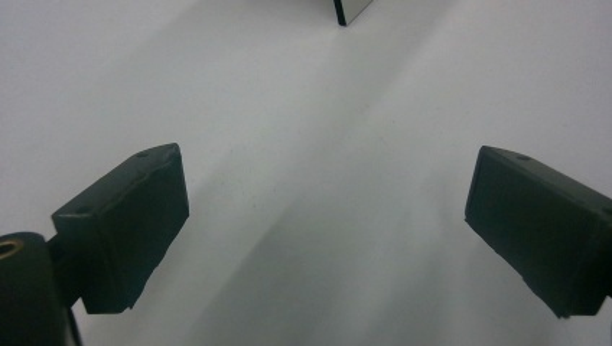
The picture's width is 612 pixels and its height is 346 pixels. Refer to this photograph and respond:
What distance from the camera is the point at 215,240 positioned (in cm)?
12.4

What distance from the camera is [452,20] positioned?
16.9 centimetres

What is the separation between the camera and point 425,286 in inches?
4.25

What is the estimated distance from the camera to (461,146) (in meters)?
0.132

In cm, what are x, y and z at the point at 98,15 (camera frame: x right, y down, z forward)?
(-13.9, -10.6, 20.8)

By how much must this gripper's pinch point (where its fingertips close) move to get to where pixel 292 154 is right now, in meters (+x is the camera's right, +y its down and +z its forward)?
(-0.011, -0.003, 0.031)

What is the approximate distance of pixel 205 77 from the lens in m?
0.168

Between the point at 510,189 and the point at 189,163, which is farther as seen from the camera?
the point at 189,163

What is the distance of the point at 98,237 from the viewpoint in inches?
2.39

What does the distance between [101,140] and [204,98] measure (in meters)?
0.055

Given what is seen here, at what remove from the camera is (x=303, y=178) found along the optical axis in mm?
133

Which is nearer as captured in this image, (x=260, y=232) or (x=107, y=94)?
(x=260, y=232)

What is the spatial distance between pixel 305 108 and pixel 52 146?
129mm

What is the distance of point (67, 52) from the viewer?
0.193 m

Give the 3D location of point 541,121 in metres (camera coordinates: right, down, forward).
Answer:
(0.101, -0.022, 0.134)

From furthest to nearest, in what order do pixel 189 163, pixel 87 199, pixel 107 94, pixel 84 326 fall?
pixel 107 94 > pixel 189 163 > pixel 84 326 > pixel 87 199

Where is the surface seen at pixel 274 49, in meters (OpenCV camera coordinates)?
(-0.017, -0.068, 0.172)

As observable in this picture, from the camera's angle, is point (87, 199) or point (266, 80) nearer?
point (87, 199)

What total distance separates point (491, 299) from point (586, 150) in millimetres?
76

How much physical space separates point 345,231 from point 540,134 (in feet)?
0.304

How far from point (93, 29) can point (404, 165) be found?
0.697 ft

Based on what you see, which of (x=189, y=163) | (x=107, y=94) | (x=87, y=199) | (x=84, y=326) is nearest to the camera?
(x=87, y=199)

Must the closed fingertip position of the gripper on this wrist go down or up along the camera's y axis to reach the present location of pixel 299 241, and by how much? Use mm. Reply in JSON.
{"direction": "down", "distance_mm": 31}

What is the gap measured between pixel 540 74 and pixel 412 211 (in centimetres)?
9.5

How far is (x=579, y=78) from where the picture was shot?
5.59 inches

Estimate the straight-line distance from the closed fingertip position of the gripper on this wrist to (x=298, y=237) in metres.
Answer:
0.033

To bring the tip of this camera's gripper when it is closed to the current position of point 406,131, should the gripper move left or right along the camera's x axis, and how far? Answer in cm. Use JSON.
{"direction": "right", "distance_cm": 4.0}
